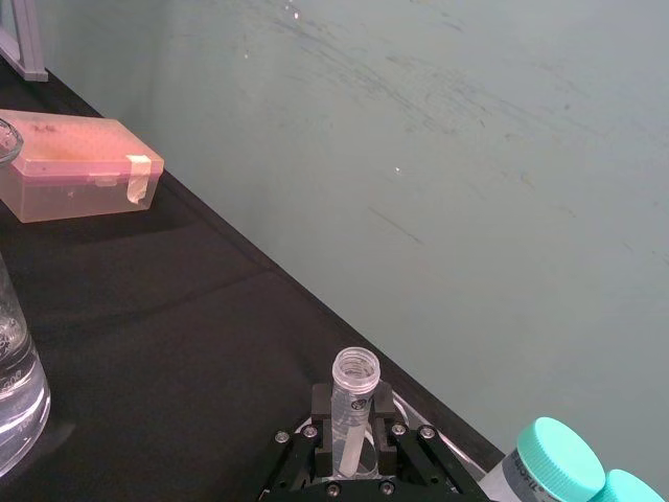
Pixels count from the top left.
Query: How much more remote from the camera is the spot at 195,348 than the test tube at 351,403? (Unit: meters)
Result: ~0.139 m
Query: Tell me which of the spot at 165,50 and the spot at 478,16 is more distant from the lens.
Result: the spot at 165,50
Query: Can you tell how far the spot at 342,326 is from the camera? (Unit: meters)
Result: ~0.378 m
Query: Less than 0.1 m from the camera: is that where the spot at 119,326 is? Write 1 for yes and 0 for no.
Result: 0
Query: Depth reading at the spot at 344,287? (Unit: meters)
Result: ~0.818 m
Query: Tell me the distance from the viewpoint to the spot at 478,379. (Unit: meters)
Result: ~0.721 m
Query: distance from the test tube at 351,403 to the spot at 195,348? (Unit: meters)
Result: ~0.173 m
